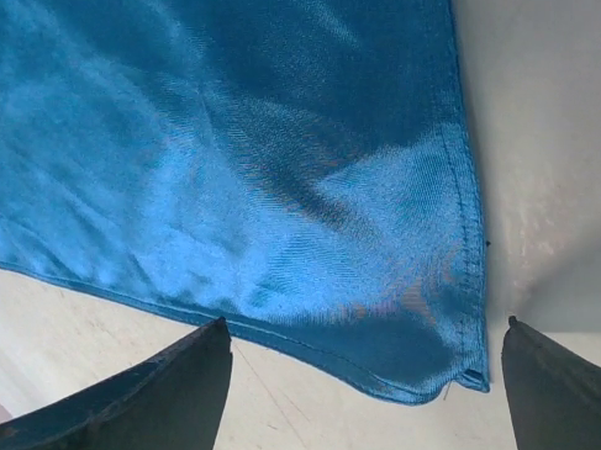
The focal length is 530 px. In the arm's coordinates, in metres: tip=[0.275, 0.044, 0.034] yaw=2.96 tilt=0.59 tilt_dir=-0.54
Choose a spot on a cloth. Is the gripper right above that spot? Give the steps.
Cloth: at (168, 138)
Going straight down, the gripper lands at: (406, 280)
Offset right in the image ≈ -0.095 m
Offset up in the image ≈ 0.024 m
Image right, in the arm's axes = (cos(yaw), sin(yaw)) = (cos(2.96), sin(2.96)) = (-0.984, 0.181)
Image up, in the arm's axes = (-sin(yaw), cos(yaw)) = (-0.181, -0.984)
Move = offset right * image right + offset up * image up = -0.095 * (-0.984, 0.181) + 0.024 * (-0.181, -0.984) = (0.089, -0.041) m
Target = tip + move = (0.275, 0.044) + (0.089, -0.041) = (0.364, 0.003) m
Distance to move = sqrt(0.089^2 + (-0.041)^2) = 0.098 m
Lined up (within 0.02 m)? 0.098 >= 0.02, so no
